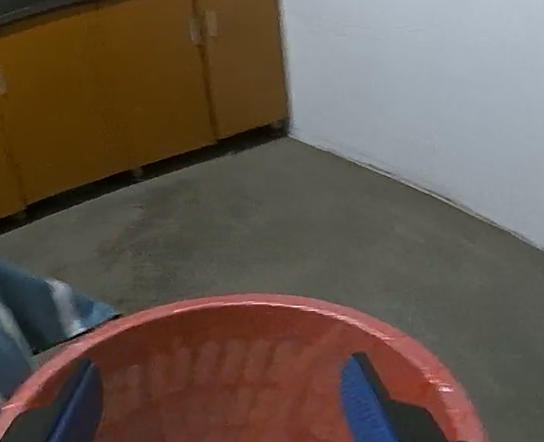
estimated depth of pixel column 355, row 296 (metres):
1.10
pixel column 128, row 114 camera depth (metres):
1.63
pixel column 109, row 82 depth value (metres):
1.55
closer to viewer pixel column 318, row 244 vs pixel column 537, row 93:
pixel column 537, row 93
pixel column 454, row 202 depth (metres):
1.42
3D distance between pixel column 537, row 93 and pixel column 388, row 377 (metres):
1.06
